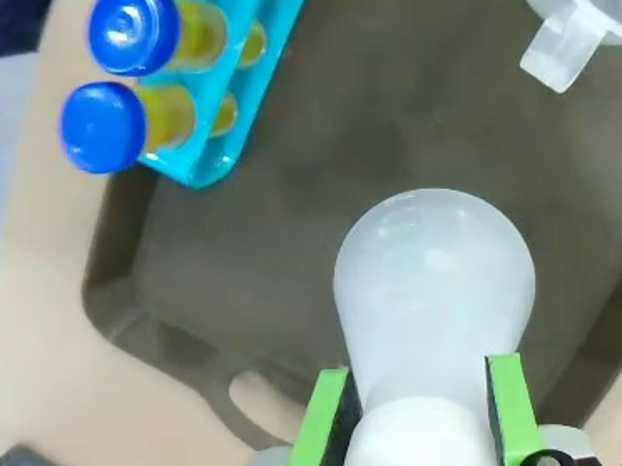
Q: please estimate depth for the surface at column 193, row 256
Tell me briefly.
A: Roughly 34.6 cm from the viewpoint.
Q: The surface at column 492, row 86: more than 70 cm from the lens or not? Write 1 for yes and 0 for no.
A: 0
Q: Tell me how far into the scene the surface at column 338, row 82 sits, measured from the camera. Answer in a sentence.
A: I'd estimate 29.7 cm.
Q: Compute the depth of the surface at column 527, row 266 in camera coordinates. Tell me briefly.
A: Roughly 22.3 cm from the viewpoint.
Q: How far is the surface at column 82, row 22 from where the picture was taken? Tell me briefly.
A: Estimated at 32.4 cm.
Q: Depth estimate for the surface at column 114, row 126, please. Answer in a sentence.
A: I'd say 20.6 cm.
